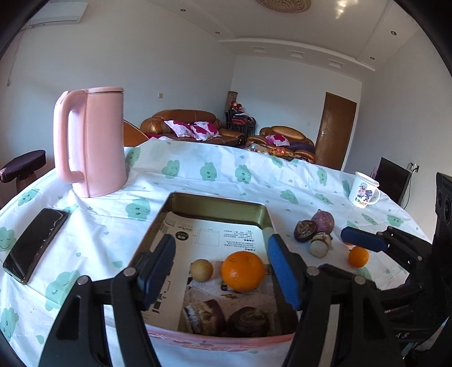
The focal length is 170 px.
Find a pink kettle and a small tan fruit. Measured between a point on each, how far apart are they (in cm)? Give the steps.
Pink kettle: pixel (90, 141), depth ≈ 24.1 cm
Small tan fruit: pixel (201, 270), depth ≈ 16.8 cm
Difference in the image plane ≈ 28.1 cm
Depth difference = 24.1 − 16.8 = 7.3 cm
Straight-line distance = √(difference in the image plane² + depth difference²) = √(28.1² + 7.3²) = 29.0 cm
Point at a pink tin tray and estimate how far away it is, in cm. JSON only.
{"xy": [217, 202], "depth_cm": 26.6}
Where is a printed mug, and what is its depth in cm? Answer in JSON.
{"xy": [363, 192], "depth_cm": 41.0}
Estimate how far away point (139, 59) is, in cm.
179.1
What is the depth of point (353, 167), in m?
3.021
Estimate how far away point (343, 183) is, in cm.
51.5
